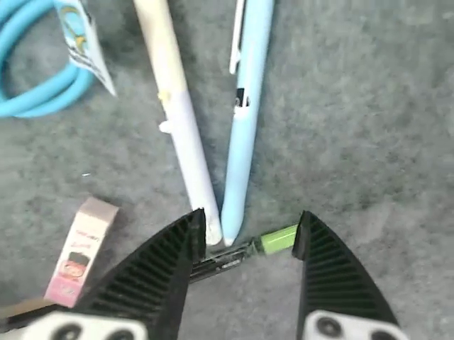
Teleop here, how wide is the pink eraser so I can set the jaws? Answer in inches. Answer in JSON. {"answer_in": 0.6}
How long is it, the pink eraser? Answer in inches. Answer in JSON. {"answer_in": 2.3}
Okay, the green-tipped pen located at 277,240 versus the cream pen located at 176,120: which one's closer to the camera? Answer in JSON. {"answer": "cream pen"}
